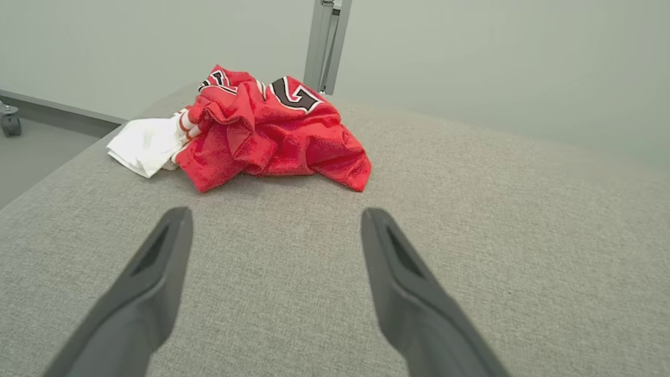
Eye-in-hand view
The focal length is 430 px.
Prompt: What distance separates the jersey at pixel (270,134) from pixel (312,344)? A rough figure will do.
Response: about 17 cm

Prompt: What distance is there between pixel (589,126) and pixel (188,347)? A rough figure will do.
Response: about 80 cm

Prompt: Give me the range from the camera to pixel (589,126). A rough figure will do.
Response: about 81 cm

Prompt: Is the jersey at pixel (270,134) less than 60 cm away from where the picture was taken?
Response: yes

Prompt: Say the depth of pixel (457,225). A rough figure will do.
Response: about 34 cm

Prompt: Judging by depth only, is pixel (433,309) nearer to the viewer than pixel (188,347)?
Response: yes

Prompt: Work out which of pixel (134,130) and pixel (312,344) is closer to the camera.
Response: pixel (312,344)

